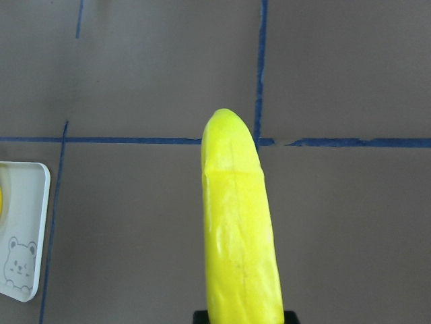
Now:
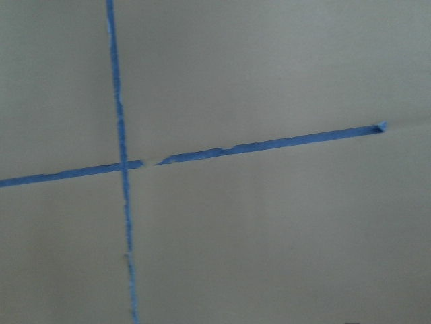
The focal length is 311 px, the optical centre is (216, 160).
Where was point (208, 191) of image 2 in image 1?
[336, 180]
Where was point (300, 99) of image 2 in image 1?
out of view
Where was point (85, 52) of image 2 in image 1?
[238, 33]
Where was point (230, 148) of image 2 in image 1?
[369, 140]
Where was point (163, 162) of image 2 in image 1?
[294, 143]
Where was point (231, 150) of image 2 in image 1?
[370, 142]
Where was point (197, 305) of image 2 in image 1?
[304, 287]
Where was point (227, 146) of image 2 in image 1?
[366, 138]
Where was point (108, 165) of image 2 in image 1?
hidden
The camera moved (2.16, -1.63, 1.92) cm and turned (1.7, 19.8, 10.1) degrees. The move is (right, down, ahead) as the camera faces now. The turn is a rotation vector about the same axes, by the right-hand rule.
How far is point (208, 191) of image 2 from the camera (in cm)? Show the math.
Same point in image 1: (336, 180)
Lens distortion: small
Corrected for the turn = (336, 180) rotated by (-1.7, -19.8, -10.1) degrees = (226, 177)
Parallax in x = 226 − 208 = 18 px
Pixels from centre = 226 − 216 = 10 px
Depth = (focal length × move right − pixels from centre × move ahead) / parallax = (311 × 2.16 − 10 × 1.92) / 18 = (671.76 − 19.2) / 18 = 652.56 / 18 = 36.3 cm
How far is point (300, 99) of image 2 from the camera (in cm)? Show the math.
Same point in image 1: out of view, so can't triangulate
Estimated depth ≈ 35.7 cm
